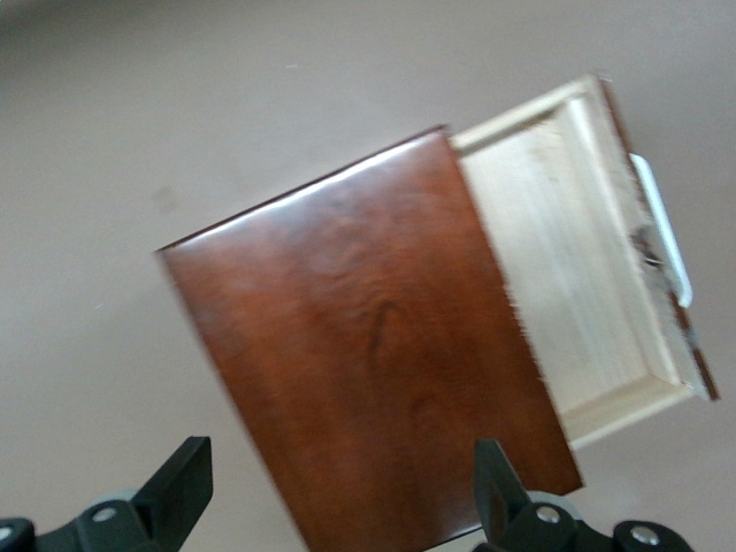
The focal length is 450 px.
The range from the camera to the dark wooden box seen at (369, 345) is 38cm.
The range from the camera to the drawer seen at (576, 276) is 47cm.
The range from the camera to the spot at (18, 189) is 56cm.
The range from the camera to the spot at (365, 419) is 39cm.
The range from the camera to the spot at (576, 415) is 48cm.
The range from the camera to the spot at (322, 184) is 36cm.
